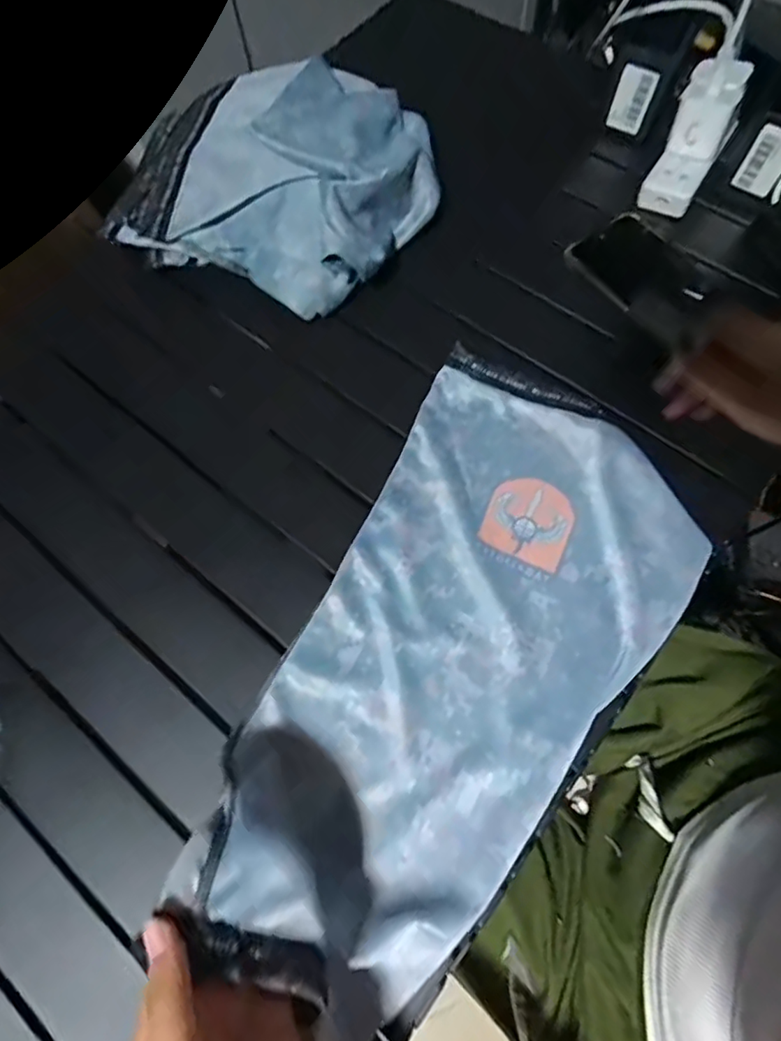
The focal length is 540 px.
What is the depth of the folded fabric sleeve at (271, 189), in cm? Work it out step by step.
Endpoints: (156, 127), (412, 239)
Physical size ≈ 24.2 cm
Size in pixels = √((412 - 156)² + (239 - 127)²) = 279 px
Distance from the camera = focal length × physical size / size in pixels = 540 × 24.2 / 279 = 46.8 cm
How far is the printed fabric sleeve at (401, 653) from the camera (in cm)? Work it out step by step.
Endpoints: (597, 408), (269, 990)
Physical size ≈ 39.9 cm
Size in pixels = √((597 - 269)² + (990 - 408)²) = 668 px
Distance from the camera = focal length × physical size / size in pixels = 540 × 39.9 / 668 = 32.3 cm
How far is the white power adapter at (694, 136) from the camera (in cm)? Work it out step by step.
Endpoints: (733, 56), (661, 216)
Physical size ≈ 14.6 cm
Size in pixels = √((733 - 661)² + (216 - 56)²) = 175 px
Distance from the camera = focal length × physical size / size in pixels = 540 × 14.6 / 175 = 45.1 cm
